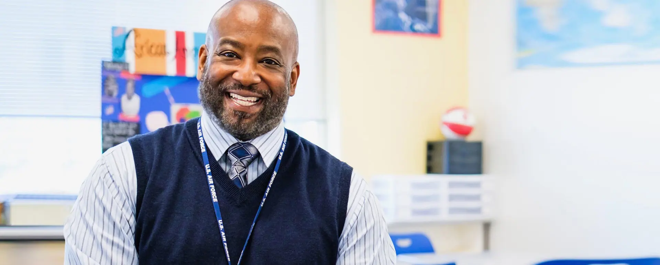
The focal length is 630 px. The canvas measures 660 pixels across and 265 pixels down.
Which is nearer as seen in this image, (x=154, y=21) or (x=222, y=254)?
(x=222, y=254)

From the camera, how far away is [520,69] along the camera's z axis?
407 centimetres

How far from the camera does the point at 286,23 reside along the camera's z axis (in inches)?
53.2

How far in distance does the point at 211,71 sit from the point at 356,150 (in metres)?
2.90

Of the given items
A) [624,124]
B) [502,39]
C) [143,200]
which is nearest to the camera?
[143,200]

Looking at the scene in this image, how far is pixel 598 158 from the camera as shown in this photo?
3537 mm

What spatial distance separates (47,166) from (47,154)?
7 cm

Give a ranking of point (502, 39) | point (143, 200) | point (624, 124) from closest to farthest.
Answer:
point (143, 200), point (624, 124), point (502, 39)

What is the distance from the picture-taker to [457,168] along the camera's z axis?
4262mm

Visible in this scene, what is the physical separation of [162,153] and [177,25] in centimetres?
280

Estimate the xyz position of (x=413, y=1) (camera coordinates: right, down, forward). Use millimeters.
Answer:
(569, -895, 4332)

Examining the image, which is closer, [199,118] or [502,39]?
[199,118]

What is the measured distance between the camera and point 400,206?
4.11 meters

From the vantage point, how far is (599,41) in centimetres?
358

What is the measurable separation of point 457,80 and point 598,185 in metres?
1.31

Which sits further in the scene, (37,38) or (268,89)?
(37,38)

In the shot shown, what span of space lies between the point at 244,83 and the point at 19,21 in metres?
2.98

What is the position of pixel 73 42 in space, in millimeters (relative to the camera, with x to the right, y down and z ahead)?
(-1540, -540, 3797)

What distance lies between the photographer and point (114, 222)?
123 cm

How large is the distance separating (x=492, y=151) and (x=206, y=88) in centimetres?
328

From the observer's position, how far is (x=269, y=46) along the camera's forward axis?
130cm

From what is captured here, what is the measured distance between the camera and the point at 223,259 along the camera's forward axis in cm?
126

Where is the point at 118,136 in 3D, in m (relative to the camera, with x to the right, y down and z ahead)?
(-1.24, 0.02, 3.71)
